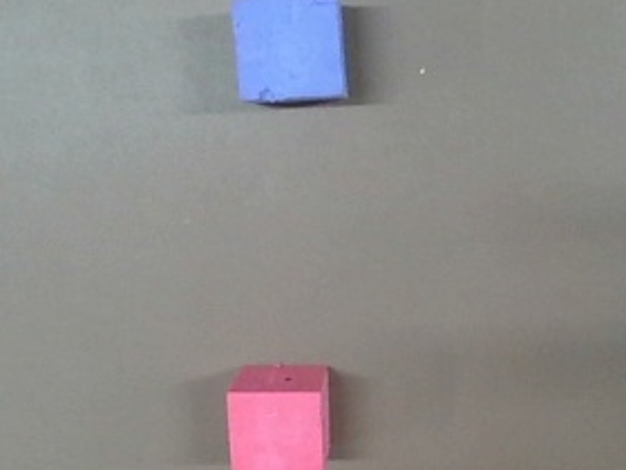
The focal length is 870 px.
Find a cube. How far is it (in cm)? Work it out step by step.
Position in the image: (280, 424)
Endpoints: (229, 421), (327, 421)
Apparent size = 327 - 229 = 98 px
Actual size ~ 6.3 cm
Depth = focal length * actual size / apparent size = 870 * 6.3 / 98 = 55.9 cm
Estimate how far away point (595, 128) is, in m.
0.564
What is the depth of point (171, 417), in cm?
61.2
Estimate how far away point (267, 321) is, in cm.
59.6
